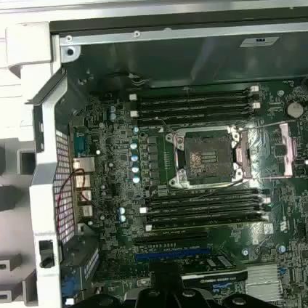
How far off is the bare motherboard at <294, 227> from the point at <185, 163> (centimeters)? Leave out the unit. 16.0
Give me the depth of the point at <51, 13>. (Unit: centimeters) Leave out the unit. 38.6
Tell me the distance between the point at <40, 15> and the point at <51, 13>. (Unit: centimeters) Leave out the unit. 1.4
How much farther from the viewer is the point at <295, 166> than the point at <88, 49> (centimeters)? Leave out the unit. 14.2
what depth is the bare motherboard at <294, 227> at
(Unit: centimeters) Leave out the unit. 36.0
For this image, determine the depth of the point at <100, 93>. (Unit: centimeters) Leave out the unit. 36.1
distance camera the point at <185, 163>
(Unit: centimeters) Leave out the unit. 35.8
